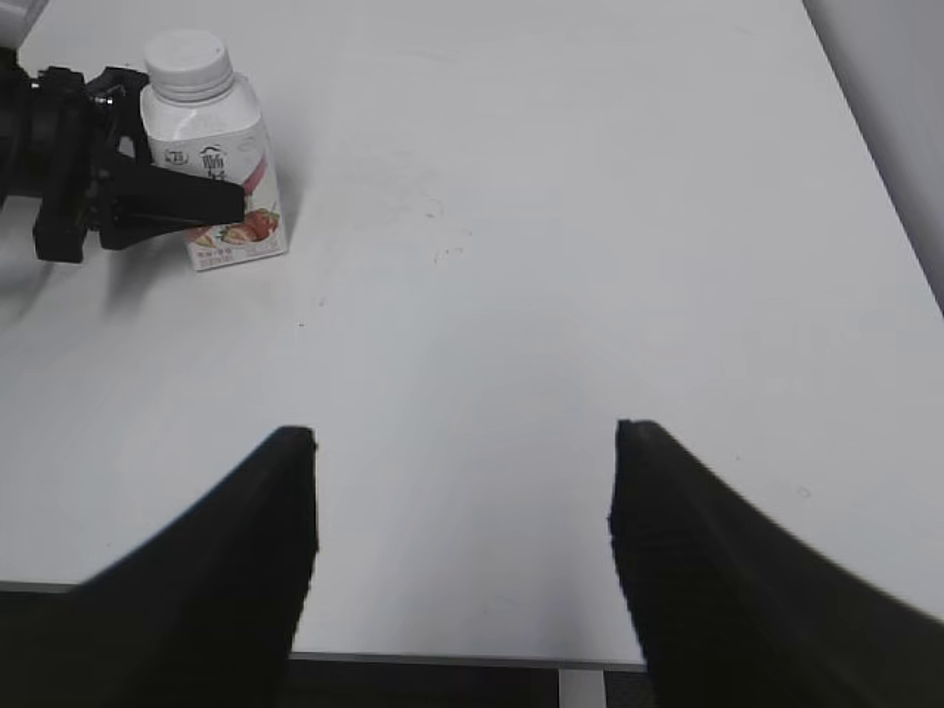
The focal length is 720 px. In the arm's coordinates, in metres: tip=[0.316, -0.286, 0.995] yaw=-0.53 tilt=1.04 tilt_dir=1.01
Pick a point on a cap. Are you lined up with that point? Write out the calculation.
Cap: at (188, 65)
Going straight down, the gripper lands at: (431, 699)
Offset right in the picture ≈ -0.118 m
Offset up in the picture ≈ 0.244 m
Picture right, in the arm's axes = (cos(yaw), sin(yaw)) = (cos(-0.53), sin(-0.53)) = (0.863, -0.506)
Picture up, in the arm's axes = (-sin(yaw), cos(yaw)) = (0.506, 0.863)
Move = offset right * picture right + offset up * picture up = -0.118 * (0.863, -0.506) + 0.244 * (0.506, 0.863) = (0.022, 0.270) m
Goal = tip + move = (0.316, -0.286) + (0.022, 0.270) = (0.338, -0.016) m
Distance to move = sqrt(0.022^2 + 0.270^2) = 0.271 m
Lined up (within 0.02 m)? 0.271 >= 0.02, so no
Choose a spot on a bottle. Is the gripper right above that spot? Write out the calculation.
Bottle: at (201, 111)
Going straight down, the gripper lands at: (431, 699)
Offset right in the picture ≈ -0.115 m
Offset up in the picture ≈ 0.236 m
Picture right, in the arm's axes = (cos(yaw), sin(yaw)) = (cos(-0.53), sin(-0.53)) = (0.863, -0.506)
Picture up, in the arm's axes = (-sin(yaw), cos(yaw)) = (0.506, 0.863)
Move = offset right * picture right + offset up * picture up = -0.115 * (0.863, -0.506) + 0.236 * (0.506, 0.863) = (0.020, 0.262) m
Goal = tip + move = (0.316, -0.286) + (0.020, 0.262) = (0.336, -0.024) m
Distance to move = sqrt(0.020^2 + 0.262^2) = 0.263 m
Lined up (within 0.02 m)? 0.263 >= 0.02, so no
